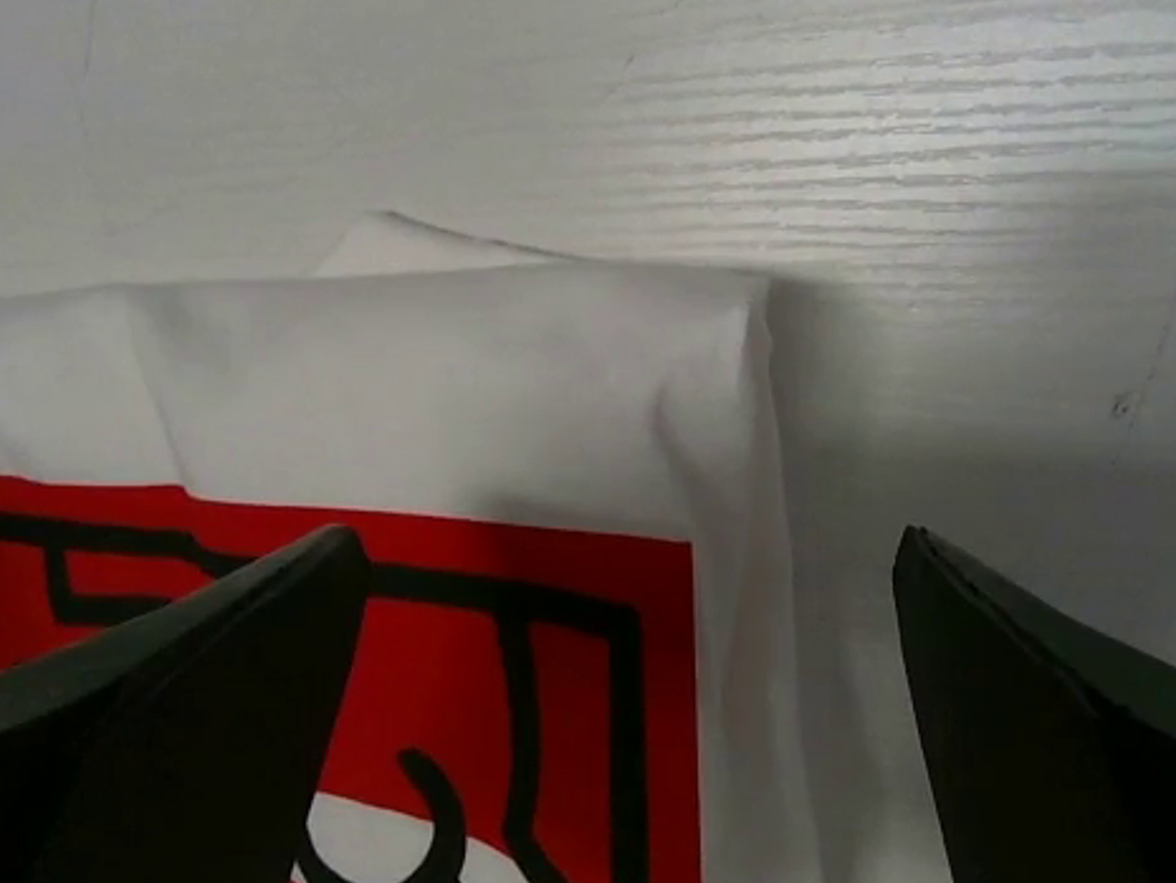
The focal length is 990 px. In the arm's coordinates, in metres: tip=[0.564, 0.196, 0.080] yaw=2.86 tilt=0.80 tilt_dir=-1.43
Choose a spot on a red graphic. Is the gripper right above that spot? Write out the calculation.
Red graphic: at (527, 654)
Going straight down, the gripper lands at: (660, 531)
Gap right in the picture ~ -0.024 m
Gap up in the picture ~ -0.024 m
Picture right, in the arm's axes = (cos(yaw), sin(yaw)) = (cos(2.86), sin(2.86)) = (-0.961, 0.278)
Picture up, in the arm's axes = (-sin(yaw), cos(yaw)) = (-0.278, -0.961)
Move = gap right * picture right + gap up * picture up = -0.024 * (-0.961, 0.278) + (-0.024) * (-0.278, -0.961) = (0.030, 0.016) m
New position = tip + move = (0.564, 0.196) + (0.030, 0.016) = (0.594, 0.212) m
Length of the move = sqrt(0.030**2 + 0.016**2) = 0.034 m
Lined up (within 0.02 m)? 0.034 >= 0.02, so no
